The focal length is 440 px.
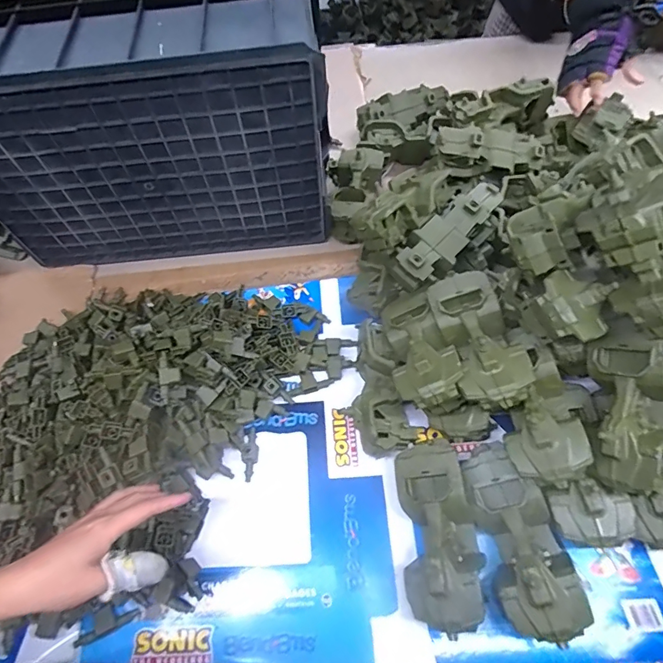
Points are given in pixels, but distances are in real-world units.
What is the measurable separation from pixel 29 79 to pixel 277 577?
0.624 meters

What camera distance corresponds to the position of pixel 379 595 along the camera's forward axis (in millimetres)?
530

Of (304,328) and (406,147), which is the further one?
(406,147)

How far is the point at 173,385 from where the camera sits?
56.7 cm

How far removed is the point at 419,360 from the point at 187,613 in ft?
1.284

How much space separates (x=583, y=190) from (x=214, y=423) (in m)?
0.537

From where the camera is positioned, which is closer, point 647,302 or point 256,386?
point 647,302

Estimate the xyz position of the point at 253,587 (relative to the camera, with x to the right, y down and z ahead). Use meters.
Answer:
(-0.092, 0.294, 0.537)

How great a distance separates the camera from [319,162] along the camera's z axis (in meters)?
0.596

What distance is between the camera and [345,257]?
732mm

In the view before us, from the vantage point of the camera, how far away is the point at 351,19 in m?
2.084

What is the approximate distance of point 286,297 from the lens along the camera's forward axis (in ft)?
2.355

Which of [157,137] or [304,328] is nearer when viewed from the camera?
[157,137]

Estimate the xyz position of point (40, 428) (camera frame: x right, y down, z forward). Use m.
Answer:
(-0.380, 0.125, 0.573)

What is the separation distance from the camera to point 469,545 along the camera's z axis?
20.52 inches

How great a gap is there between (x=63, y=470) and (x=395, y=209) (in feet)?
1.749

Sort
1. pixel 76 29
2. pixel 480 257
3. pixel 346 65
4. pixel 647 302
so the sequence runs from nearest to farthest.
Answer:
pixel 647 302 < pixel 76 29 < pixel 480 257 < pixel 346 65

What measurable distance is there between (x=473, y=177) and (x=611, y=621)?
0.600m

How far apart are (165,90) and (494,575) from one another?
2.154ft

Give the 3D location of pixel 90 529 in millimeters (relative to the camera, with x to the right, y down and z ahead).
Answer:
(-201, 162, 373)

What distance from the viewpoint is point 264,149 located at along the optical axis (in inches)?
21.89

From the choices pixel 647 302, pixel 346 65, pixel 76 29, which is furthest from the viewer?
pixel 346 65

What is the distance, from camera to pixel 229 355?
0.596m
